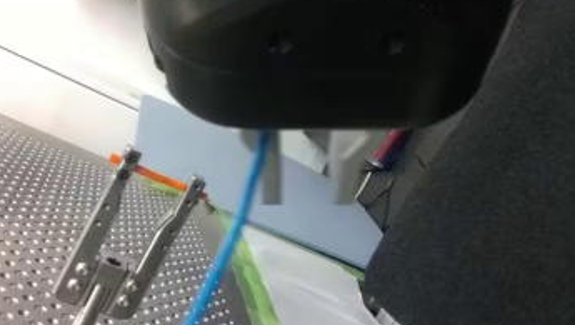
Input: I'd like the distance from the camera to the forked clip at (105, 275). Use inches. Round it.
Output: Approximately 8 inches.
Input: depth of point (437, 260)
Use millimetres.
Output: Approximately 825 millimetres.
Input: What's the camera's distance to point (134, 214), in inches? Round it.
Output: Approximately 25 inches.
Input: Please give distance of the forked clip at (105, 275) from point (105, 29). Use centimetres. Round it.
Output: Approximately 121 centimetres.
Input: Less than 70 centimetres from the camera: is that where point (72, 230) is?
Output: Yes.
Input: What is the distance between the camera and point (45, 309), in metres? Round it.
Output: Approximately 0.36 metres.
